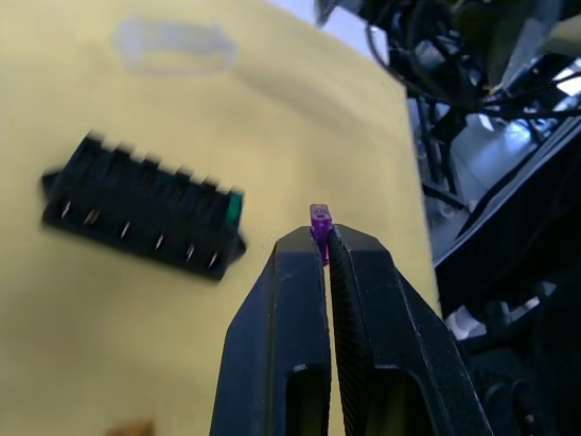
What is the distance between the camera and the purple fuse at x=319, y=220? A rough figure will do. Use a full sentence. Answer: Relative to the camera, the purple fuse at x=319, y=220 sits at a depth of 10 centimeters.
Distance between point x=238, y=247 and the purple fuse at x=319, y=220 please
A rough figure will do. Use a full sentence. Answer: The actual distance between point x=238, y=247 and the purple fuse at x=319, y=220 is close to 14 centimeters.
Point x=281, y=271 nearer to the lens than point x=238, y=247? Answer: Yep
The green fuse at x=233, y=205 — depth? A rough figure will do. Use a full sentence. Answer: Relative to the camera, the green fuse at x=233, y=205 sits at a depth of 22 centimeters.
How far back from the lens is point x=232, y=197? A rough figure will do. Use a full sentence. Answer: In camera coordinates, point x=232, y=197 has a depth of 22 centimeters.
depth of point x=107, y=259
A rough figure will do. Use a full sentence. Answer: Measured from the camera, point x=107, y=259 is 21 centimeters away.
